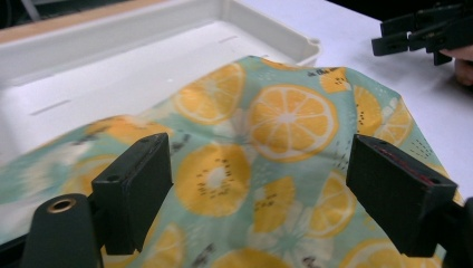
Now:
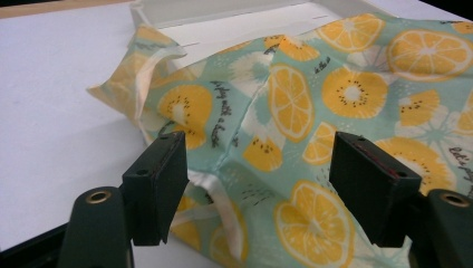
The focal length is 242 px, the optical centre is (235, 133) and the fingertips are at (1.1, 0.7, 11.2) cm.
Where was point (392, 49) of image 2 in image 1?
[251, 115]
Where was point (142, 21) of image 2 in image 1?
out of view
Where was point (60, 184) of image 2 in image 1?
out of view
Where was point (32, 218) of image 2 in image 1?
out of view
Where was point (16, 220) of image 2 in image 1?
out of view
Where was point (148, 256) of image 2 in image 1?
out of view
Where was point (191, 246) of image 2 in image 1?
out of view
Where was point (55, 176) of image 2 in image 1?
out of view
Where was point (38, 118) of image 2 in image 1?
out of view
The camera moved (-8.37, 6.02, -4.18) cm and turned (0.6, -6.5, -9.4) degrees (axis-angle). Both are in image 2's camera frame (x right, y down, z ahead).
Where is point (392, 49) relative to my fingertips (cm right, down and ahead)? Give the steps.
Same point in image 1: (251, 115)
Lens distortion: small
With the camera's turn undone = (251, 115) rotated by (-0.6, 6.5, 9.4) degrees = (281, 122)
Shift in x = 281 - 392 = -111 px
Pixels from centre = 281 - 235 = 46 px
Depth = (focal length · move right - pixels from centre · move ahead) / shift = (242 · (-8.37) - 46 · (-4.18)) / (-111) = (-2025.54 - (-192.28)) / (-111) = -1833.26 / (-111) = 16.5 cm
Right of the camera = (x - centre x) · depth / focal length = (392 - 235) · 16.5 / 242 = 10.7 cm
Down from the camera = (y - centre y) · depth / focal length = (49 - 133) · 16.5 / 242 = -5.7 cm
Offset = (right, down, depth) - fingertips = (10.7, -5.7, 16.5) - (1.1, 0.7, 11.2) = (9.6, -6.4, 5.3) cm
Is that point where the fingertips would close? no
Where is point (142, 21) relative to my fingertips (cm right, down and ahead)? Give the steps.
Same point in image 1: out of view, so can't triangulate
Estimated depth ≈ 26.6 cm
Right of the camera = (x - centre x) · depth / focal length = (142 - 235) · 26.6 / 242 = -10.2 cm
Down from the camera = (y - centre y) · depth / focal length = (21 - 133) · 26.6 / 242 = -12.3 cm
Offset = (right, down, depth) - fingertips = (-10.2, -12.3, 26.6) - (1.1, 0.7, 11.2) = (-11.3, -13.0, 15.4) cm
Is that point where the fingertips would close? no
